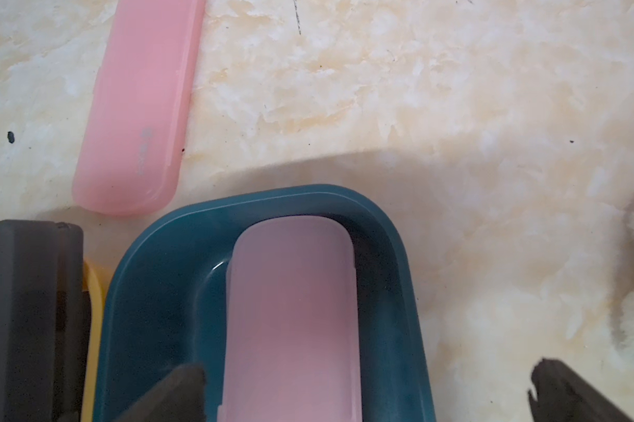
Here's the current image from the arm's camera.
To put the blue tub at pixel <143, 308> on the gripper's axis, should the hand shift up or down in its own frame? down
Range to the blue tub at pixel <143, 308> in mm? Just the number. 210
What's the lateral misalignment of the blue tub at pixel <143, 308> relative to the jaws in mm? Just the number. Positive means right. -138
